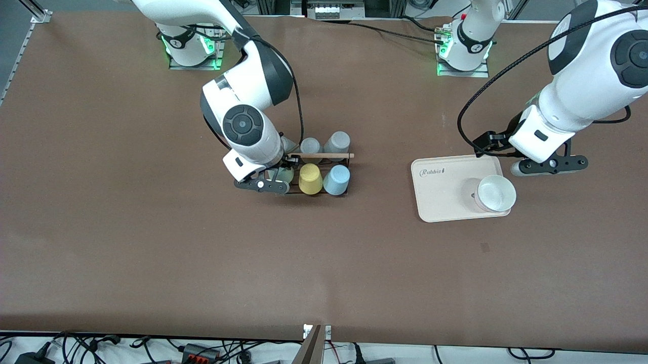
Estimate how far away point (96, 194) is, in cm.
110.8
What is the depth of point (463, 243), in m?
1.051
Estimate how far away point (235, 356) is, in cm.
93.4
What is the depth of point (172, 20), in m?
0.615
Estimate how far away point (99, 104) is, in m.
1.220
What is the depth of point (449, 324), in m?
0.977
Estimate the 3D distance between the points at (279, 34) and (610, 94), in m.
1.148
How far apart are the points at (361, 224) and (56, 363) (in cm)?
98.0
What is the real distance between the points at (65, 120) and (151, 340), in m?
0.846
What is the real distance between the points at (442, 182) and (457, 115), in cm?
26.8
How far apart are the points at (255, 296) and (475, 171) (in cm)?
82.7
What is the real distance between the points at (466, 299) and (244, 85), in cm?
87.4
